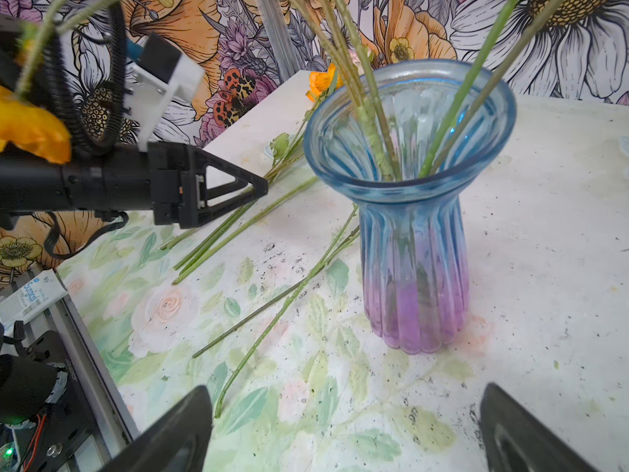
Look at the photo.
Input: Which half of the photo could be discarded by mistake without losing the smooth stem @ 467,81, left or right?
Output: left
Input: Which side, left or right, should the arm veer to deliberately nudge the smooth stem @ 467,81?
Output: right
Input: If pixels are streamed from the bottom row upward, does the smooth stem @ 467,81 arrive after the vase @ 413,242?
Output: yes
Input: With the camera held level facing south, which way from centre lies the vase @ 413,242, west or east?
Output: west
